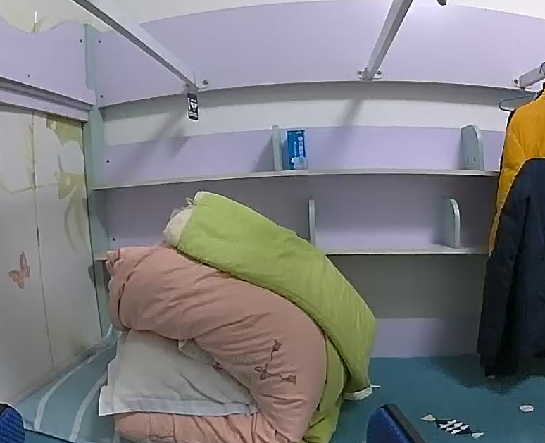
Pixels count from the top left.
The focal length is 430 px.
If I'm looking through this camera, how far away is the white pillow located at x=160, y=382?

The camera sees the white pillow located at x=160, y=382 at a depth of 84.3 cm.

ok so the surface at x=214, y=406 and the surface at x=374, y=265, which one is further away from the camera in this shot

Out of the surface at x=214, y=406 and the surface at x=374, y=265, the one further from the camera is the surface at x=374, y=265.

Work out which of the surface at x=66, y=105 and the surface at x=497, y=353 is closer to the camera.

Between the surface at x=66, y=105 and the surface at x=497, y=353, the lens is nearest to the surface at x=497, y=353.

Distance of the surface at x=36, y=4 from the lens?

The camera is separated from the surface at x=36, y=4 by 102.9 cm.

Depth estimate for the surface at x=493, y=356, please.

The surface at x=493, y=356 sits 103.9 cm from the camera.

